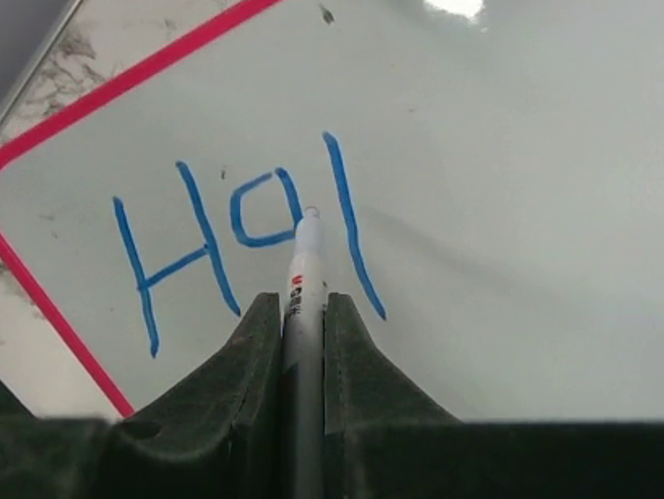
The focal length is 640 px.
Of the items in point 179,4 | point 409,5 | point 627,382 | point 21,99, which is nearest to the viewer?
point 409,5

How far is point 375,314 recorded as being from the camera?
0.748 ft

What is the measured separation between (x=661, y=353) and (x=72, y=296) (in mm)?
215

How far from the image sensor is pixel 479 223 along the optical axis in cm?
21.5

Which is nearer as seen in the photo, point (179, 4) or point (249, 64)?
point (249, 64)

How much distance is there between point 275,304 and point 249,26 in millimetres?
100

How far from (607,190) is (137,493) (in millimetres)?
208

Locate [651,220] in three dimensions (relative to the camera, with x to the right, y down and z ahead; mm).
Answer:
(109, -10, 214)

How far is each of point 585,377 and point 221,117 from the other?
0.160 meters

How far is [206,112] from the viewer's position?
0.674ft

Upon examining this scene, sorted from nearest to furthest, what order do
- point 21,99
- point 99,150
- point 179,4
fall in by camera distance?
point 99,150 < point 179,4 < point 21,99

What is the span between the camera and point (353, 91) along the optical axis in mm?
201

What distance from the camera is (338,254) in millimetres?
220

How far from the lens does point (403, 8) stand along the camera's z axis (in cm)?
19.1

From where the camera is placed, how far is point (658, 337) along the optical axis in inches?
8.99

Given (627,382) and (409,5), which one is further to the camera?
(627,382)

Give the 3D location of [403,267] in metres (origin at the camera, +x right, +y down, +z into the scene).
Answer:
(0.025, 0.006, 0.222)

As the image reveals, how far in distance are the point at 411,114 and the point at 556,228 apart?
6.3cm

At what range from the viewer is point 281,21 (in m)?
0.194

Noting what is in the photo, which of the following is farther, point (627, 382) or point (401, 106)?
point (627, 382)

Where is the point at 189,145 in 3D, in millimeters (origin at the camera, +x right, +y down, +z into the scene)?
(-47, -34, 210)

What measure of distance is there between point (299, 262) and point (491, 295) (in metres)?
0.096

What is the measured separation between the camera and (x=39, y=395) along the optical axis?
0.435 m
